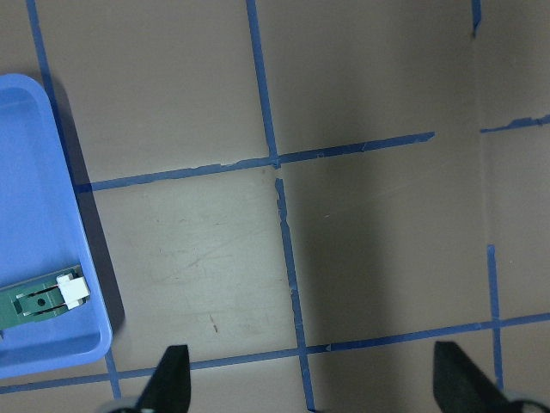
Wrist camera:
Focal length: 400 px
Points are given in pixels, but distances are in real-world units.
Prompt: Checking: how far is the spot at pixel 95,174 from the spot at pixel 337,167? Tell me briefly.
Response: Around 281 millimeters, point to point.

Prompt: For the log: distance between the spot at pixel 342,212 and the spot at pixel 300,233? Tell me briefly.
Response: Straight line: 56 millimeters.

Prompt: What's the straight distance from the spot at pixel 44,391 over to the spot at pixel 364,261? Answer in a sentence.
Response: I get 437 millimeters.

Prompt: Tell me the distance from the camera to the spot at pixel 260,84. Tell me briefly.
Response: Depth: 448 millimeters.

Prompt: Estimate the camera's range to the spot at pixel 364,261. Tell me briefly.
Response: Roughly 480 millimeters from the viewpoint.

